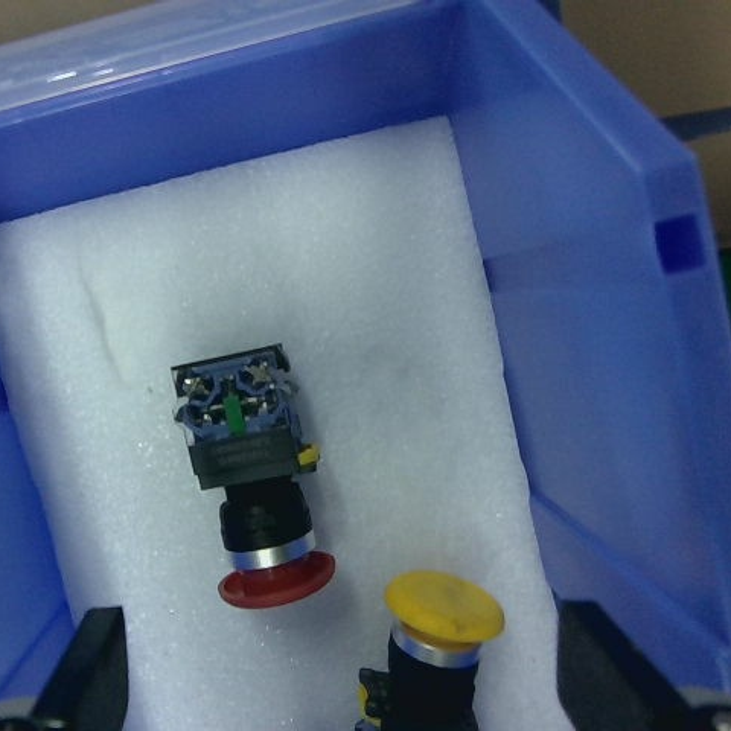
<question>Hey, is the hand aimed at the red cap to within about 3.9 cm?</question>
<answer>Yes.</answer>
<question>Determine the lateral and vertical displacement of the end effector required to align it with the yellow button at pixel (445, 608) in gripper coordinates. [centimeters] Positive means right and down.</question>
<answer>(3.9, 2.6)</answer>
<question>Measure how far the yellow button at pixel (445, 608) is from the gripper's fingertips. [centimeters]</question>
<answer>7.7</answer>
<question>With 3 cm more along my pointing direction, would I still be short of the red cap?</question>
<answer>Yes.</answer>
